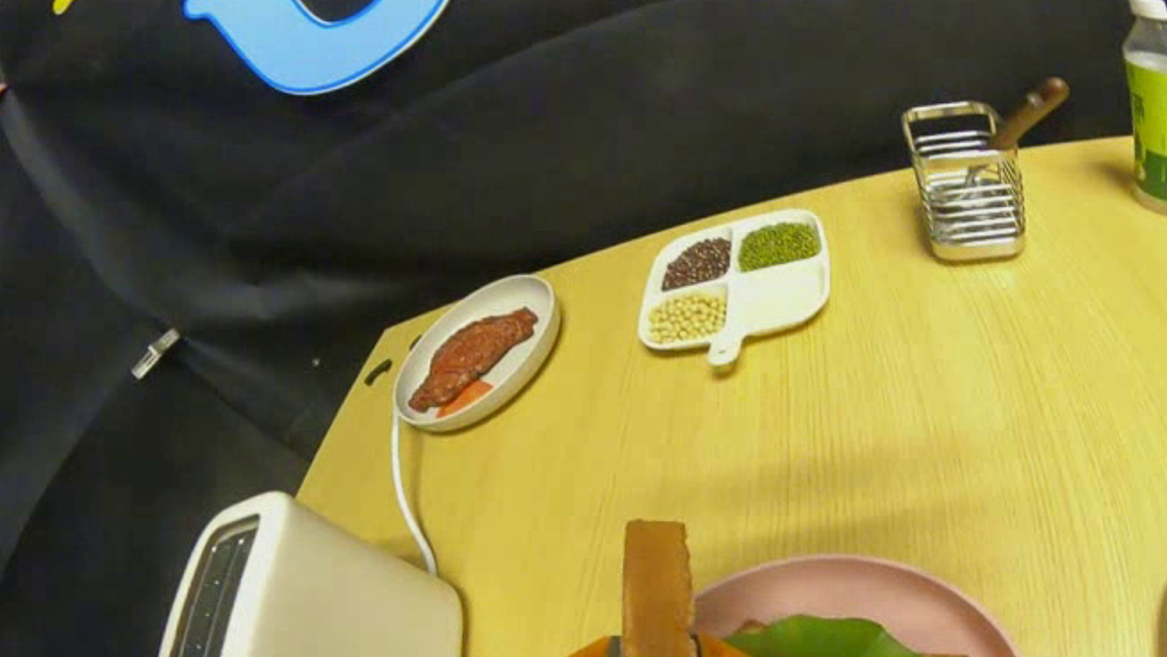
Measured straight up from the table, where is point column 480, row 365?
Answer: 0.018 metres
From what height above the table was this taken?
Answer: 0.273 metres
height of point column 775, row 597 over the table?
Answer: 0.016 metres
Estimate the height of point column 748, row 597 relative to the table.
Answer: 0.020 metres
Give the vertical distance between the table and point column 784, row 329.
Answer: 0.000 metres
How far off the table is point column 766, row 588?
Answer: 0.021 metres
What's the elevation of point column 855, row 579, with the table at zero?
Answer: 0.018 metres
